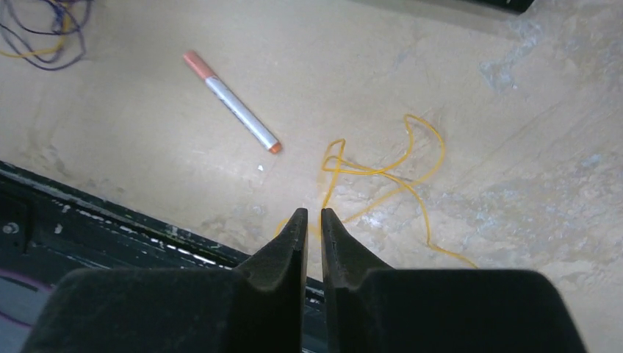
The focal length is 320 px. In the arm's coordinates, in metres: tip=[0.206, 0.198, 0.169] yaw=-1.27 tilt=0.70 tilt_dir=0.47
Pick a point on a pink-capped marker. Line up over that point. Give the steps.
Pink-capped marker: at (267, 139)
Spot straight below the gripper: (340, 163)
Error right in the image: about -0.068 m
Error up in the image: about 0.023 m
Image right, in the arm's axes = (cos(yaw), sin(yaw)) = (cos(-1.27), sin(-1.27)) = (0.296, -0.955)
Image up, in the arm's axes = (-sin(yaw), cos(yaw)) = (0.955, 0.296)
Move = error right * image right + error up * image up = -0.068 * (0.296, -0.955) + 0.023 * (0.955, 0.296) = (0.002, 0.072) m
Goal = tip + move = (0.206, 0.198) + (0.002, 0.072) = (0.208, 0.270) m
Distance to move = sqrt(0.002^2 + 0.072^2) = 0.072 m
Lined up before moving (within 0.02 m)? 0.072 >= 0.02, so no
